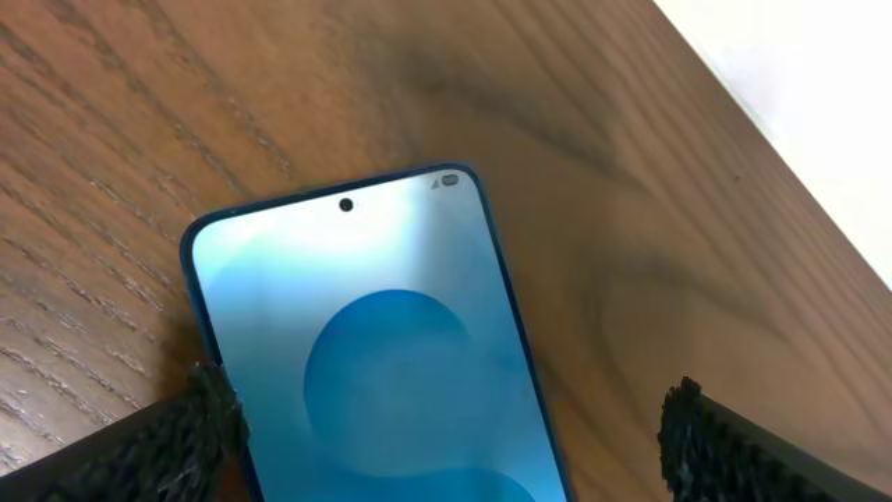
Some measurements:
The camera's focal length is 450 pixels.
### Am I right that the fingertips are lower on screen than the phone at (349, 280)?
yes

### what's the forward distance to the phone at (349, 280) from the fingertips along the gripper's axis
2.4 centimetres

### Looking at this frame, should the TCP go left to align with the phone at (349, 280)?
yes

